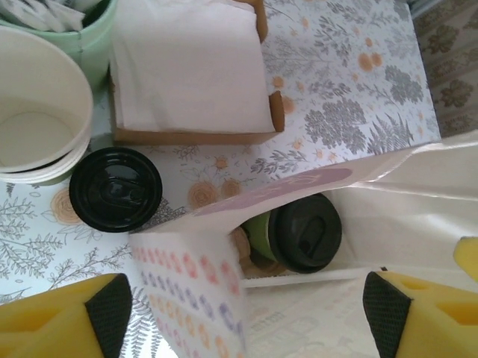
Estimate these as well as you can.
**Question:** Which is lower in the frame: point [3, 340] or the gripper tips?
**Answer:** point [3, 340]

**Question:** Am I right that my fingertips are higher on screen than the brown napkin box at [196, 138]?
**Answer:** nope

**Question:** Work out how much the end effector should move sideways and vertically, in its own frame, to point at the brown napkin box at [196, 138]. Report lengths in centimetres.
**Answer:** left 5.8 cm; down 3.7 cm

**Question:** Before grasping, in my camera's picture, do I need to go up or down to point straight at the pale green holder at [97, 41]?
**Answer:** up

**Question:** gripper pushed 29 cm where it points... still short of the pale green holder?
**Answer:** nope

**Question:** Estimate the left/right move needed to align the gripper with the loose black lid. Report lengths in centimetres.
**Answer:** left 13.8 cm

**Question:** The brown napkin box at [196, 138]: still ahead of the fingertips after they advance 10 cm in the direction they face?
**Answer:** yep

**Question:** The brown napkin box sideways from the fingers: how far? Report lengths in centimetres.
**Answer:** left 5.8 cm

